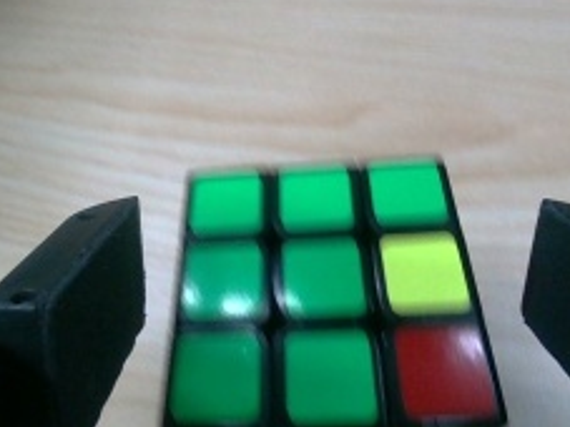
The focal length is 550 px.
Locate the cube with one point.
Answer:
[332,310]

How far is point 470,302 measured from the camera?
9.7 cm

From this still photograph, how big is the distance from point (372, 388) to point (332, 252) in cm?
2.7

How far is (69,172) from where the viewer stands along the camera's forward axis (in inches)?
7.80

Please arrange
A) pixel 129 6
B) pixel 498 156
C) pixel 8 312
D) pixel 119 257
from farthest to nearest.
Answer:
pixel 129 6 > pixel 498 156 > pixel 119 257 > pixel 8 312

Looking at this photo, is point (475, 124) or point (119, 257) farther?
point (475, 124)

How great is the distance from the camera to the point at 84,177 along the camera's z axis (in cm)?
19.6

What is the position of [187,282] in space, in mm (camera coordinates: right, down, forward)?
(-18, 12, 98)

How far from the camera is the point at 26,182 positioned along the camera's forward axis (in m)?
0.197

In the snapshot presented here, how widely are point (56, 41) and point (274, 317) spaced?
204 mm

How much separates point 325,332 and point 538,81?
158 millimetres

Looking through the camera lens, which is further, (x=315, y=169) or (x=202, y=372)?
(x=315, y=169)

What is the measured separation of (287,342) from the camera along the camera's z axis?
0.312 feet

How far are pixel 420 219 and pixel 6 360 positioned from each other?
0.075 meters

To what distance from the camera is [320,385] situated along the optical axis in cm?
9.0

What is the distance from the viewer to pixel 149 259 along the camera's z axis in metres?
0.174

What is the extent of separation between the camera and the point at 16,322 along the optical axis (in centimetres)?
6.4

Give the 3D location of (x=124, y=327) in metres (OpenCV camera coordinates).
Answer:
(-0.026, 0.019, 0.089)
